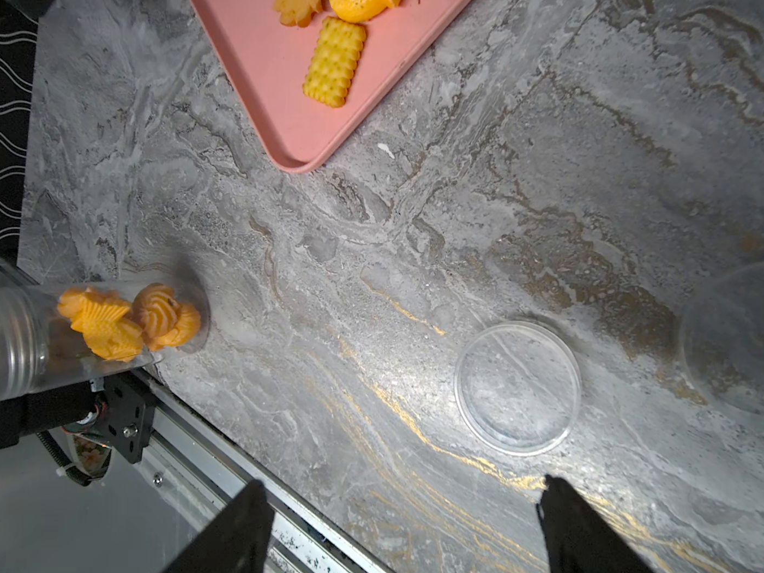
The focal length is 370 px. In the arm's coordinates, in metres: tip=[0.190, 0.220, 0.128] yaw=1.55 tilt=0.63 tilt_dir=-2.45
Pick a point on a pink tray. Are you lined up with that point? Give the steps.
Pink tray: pixel (263, 49)
Going straight down, the gripper lands at: (504, 393)
Error right in the image ≈ -0.178 m
Error up in the image ≈ 0.218 m
Image right, in the arm's axes = (cos(yaw), sin(yaw)) = (cos(1.55), sin(1.55)) = (0.021, 1.000)
Image up, in the arm's axes = (-sin(yaw), cos(yaw)) = (-1.000, 0.021)
Move = error right · image right + error up · image up = -0.178 · (0.021, 1.000) + 0.218 · (-1.000, 0.021) = (-0.222, -0.173) m
Goal = tip + move = (0.190, 0.220) + (-0.222, -0.173) = (-0.032, 0.047) m
Length of the move = √((-0.222)² + (-0.173)²) = 0.281 m
Lined up (within 0.02 m)? 0.281 ≥ 0.02, so no
